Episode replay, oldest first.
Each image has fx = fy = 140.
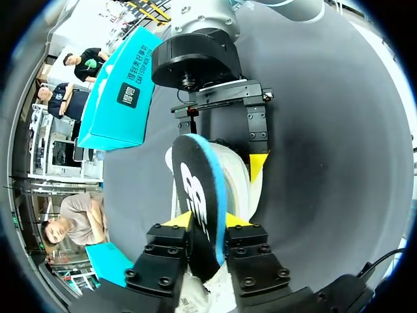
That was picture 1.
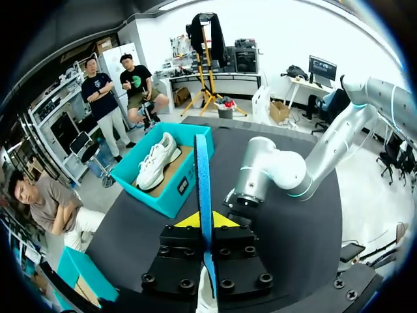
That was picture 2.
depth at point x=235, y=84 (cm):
264.2
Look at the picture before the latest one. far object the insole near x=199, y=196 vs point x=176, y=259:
insole near x=199, y=196
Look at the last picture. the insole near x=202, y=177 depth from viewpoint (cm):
8.4
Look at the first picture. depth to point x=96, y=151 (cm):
153.8
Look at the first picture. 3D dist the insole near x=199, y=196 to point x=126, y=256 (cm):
51.1
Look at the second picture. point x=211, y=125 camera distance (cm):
83.2
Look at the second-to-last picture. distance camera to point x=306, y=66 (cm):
14.6
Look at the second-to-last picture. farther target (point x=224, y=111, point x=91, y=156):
point x=91, y=156
